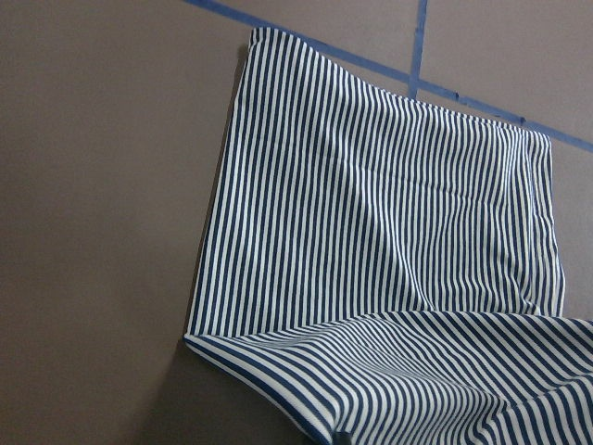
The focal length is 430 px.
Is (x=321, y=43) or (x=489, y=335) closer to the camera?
(x=489, y=335)

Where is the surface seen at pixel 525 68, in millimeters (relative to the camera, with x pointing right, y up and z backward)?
(244, 167, -458)

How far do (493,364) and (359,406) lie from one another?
0.152m

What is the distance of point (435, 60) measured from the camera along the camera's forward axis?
425 millimetres

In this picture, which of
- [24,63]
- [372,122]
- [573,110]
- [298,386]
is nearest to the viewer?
[298,386]

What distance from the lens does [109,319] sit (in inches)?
11.83

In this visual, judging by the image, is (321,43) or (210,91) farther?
(321,43)

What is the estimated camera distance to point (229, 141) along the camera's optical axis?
344 mm

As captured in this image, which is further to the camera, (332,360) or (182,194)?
(182,194)

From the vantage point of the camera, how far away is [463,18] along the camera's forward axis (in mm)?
445

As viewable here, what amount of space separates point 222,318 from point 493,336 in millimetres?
214

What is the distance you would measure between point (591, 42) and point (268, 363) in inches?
20.51

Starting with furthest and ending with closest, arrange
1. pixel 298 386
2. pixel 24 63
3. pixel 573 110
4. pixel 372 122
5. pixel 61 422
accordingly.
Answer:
pixel 573 110 > pixel 372 122 > pixel 24 63 > pixel 61 422 > pixel 298 386

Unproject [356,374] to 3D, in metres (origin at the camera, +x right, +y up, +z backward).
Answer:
(0.035, -0.088, -0.255)

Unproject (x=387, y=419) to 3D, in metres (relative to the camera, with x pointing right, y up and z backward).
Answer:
(0.052, -0.112, -0.248)

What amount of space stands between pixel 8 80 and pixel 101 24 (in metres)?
0.081

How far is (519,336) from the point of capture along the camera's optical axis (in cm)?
34.4

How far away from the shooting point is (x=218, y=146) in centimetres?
34.6

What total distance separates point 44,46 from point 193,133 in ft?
0.412

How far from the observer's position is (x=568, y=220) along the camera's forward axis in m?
0.440

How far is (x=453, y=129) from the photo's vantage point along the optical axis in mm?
406

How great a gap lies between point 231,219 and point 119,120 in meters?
0.114

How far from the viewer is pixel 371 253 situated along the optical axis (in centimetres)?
35.6
